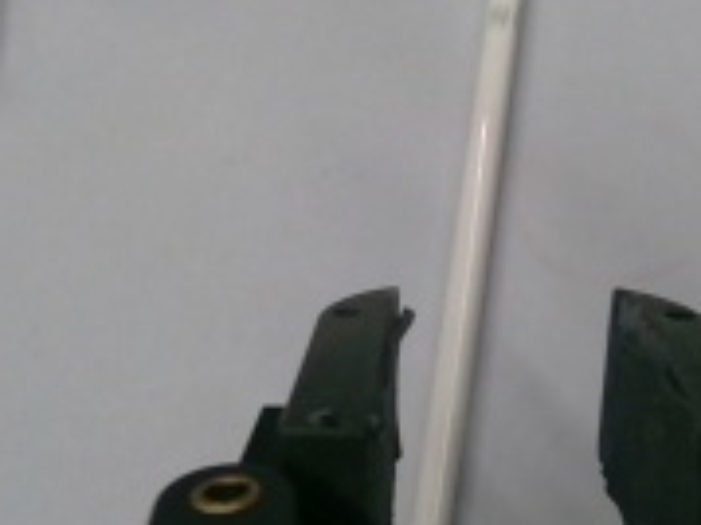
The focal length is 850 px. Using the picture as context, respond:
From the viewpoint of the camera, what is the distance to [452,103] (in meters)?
0.187

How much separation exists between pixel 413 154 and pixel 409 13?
4.2 cm

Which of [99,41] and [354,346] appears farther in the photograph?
[99,41]

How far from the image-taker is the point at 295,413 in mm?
76

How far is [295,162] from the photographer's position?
188 millimetres

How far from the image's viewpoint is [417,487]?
0.475 ft

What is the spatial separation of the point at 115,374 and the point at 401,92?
86 mm

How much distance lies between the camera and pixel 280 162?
0.189m

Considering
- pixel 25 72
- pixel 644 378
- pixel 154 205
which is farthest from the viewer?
pixel 25 72

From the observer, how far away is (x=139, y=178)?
196mm

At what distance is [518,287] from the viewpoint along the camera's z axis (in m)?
0.161

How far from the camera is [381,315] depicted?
0.096 metres

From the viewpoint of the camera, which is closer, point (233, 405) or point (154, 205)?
point (233, 405)

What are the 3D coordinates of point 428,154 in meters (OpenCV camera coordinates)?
(0.017, -0.023, 0.182)

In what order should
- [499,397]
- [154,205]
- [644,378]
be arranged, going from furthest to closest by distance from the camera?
[154,205] > [499,397] > [644,378]

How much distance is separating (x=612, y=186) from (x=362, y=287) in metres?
0.054

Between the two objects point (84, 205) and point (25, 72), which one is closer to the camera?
point (84, 205)

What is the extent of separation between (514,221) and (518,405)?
0.129 ft

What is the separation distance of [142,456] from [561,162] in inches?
3.95

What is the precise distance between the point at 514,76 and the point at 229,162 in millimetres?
66

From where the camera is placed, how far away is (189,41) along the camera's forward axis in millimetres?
216

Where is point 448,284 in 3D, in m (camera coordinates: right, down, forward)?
(0.019, 0.004, 0.164)

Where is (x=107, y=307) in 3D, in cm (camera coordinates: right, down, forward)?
(-4.9, 0.9, 17.9)
